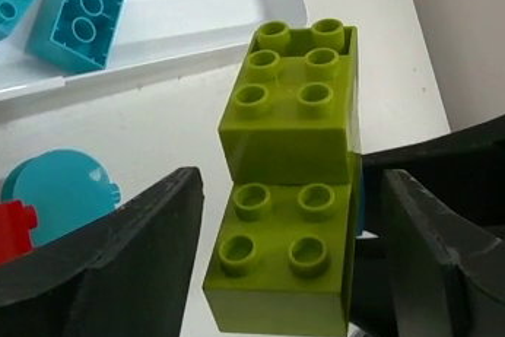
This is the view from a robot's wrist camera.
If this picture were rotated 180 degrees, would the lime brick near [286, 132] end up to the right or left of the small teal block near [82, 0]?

Left.

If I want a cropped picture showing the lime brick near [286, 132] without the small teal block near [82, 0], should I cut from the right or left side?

Left.

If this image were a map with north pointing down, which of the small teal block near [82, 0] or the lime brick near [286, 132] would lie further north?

The lime brick.

